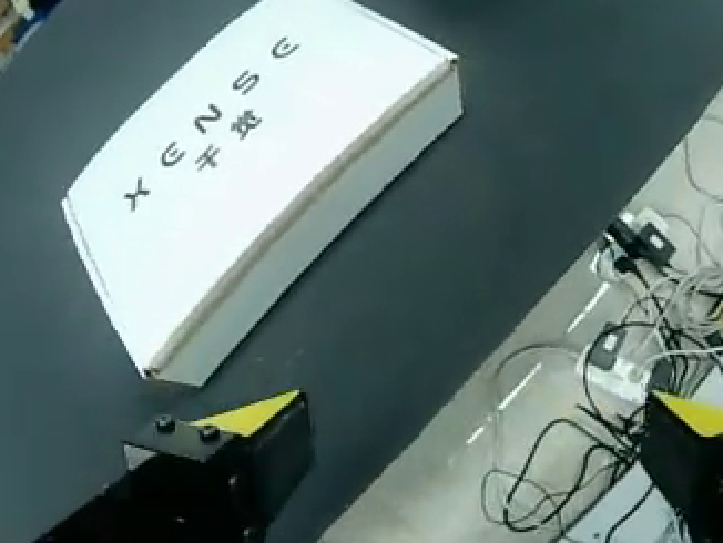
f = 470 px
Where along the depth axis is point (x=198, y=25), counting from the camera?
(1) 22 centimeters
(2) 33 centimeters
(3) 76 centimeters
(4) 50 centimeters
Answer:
2
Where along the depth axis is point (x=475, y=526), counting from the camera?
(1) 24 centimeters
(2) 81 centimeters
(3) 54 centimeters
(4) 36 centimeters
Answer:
2
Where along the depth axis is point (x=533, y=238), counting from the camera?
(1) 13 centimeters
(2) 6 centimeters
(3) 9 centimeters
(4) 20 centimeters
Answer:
4
